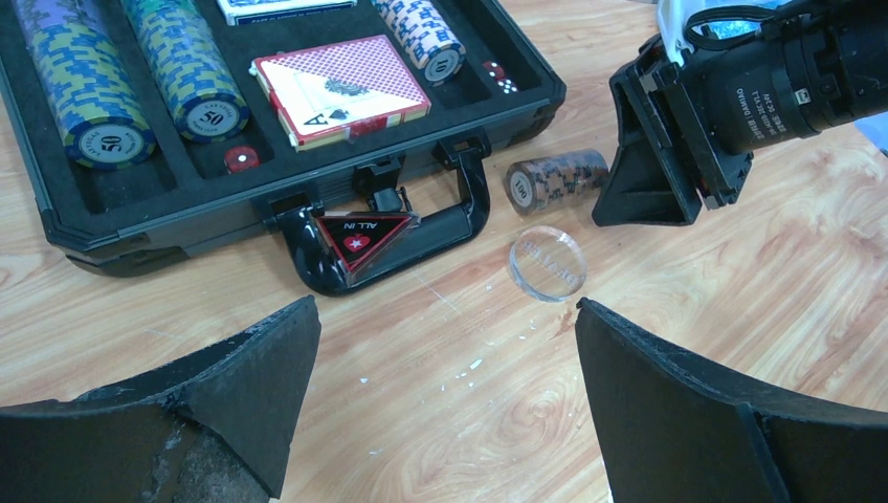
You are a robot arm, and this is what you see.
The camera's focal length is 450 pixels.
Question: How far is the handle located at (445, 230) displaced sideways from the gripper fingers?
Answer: left by 0.3cm

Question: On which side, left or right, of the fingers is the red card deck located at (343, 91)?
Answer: left

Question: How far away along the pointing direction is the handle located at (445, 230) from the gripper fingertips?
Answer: 11.9cm

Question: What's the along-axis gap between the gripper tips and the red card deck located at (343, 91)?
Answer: 17.1cm

